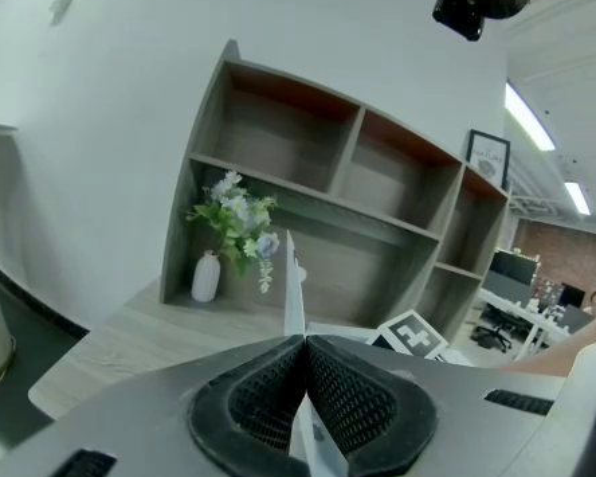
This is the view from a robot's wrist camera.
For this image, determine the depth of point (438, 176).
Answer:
50 centimetres.
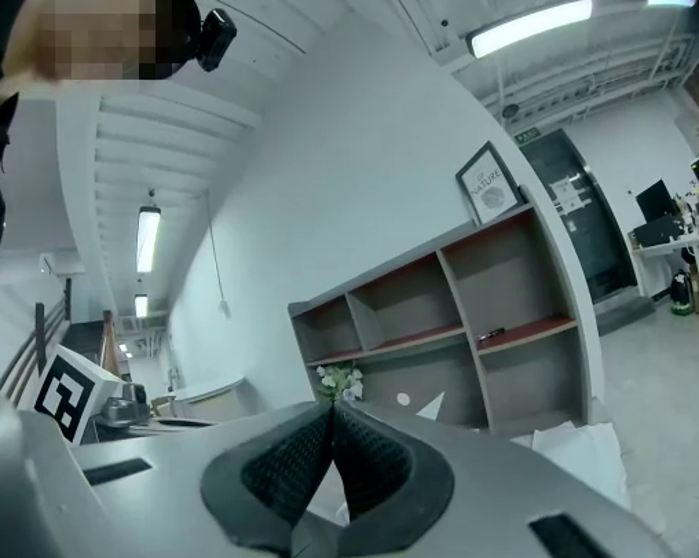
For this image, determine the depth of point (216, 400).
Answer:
89 centimetres.
